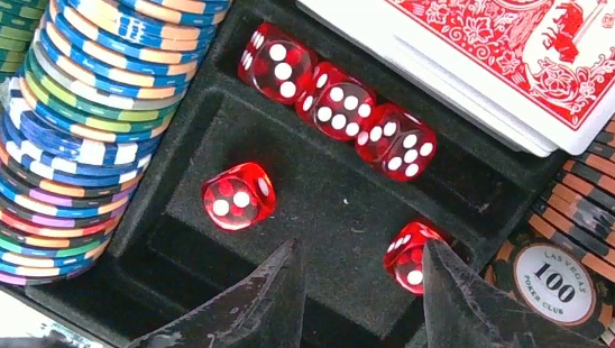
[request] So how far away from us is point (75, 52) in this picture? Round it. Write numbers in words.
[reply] thirteen centimetres
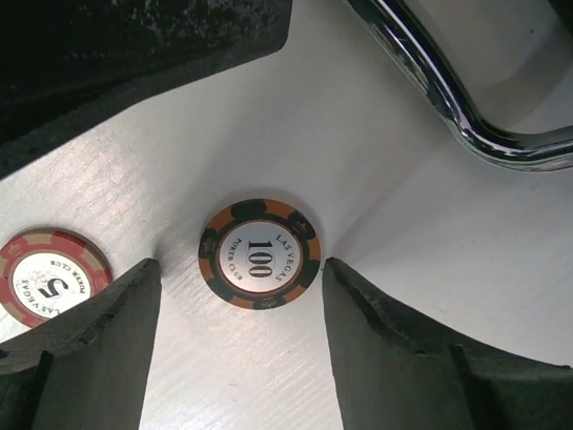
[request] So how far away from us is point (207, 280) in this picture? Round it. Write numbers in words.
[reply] fifteen centimetres
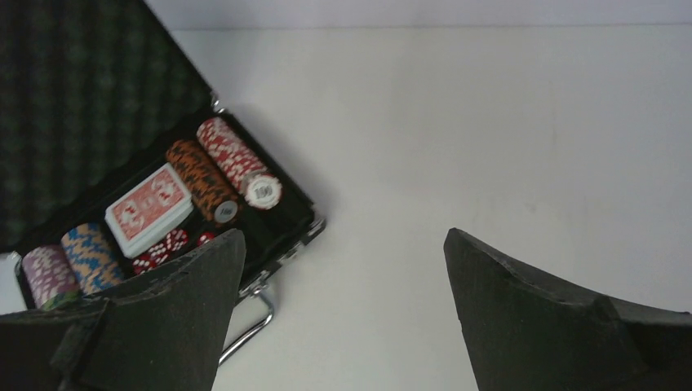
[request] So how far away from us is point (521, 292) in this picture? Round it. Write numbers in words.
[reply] eight centimetres
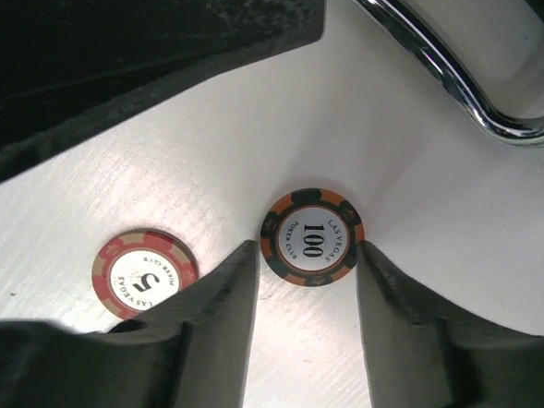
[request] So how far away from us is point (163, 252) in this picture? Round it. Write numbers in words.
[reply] sixteen centimetres
